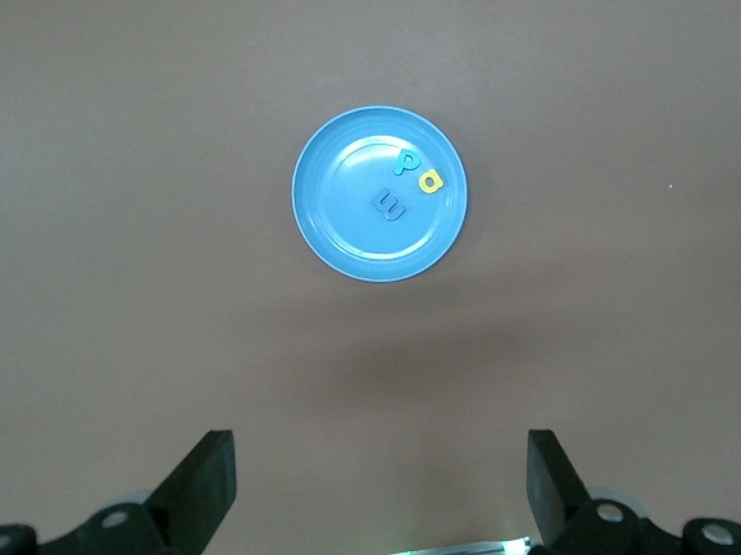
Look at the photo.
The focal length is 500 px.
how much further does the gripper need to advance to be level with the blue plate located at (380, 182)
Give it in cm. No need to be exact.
42
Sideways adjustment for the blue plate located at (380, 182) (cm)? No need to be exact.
left by 3
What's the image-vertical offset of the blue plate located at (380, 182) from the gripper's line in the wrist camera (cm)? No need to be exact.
up by 11
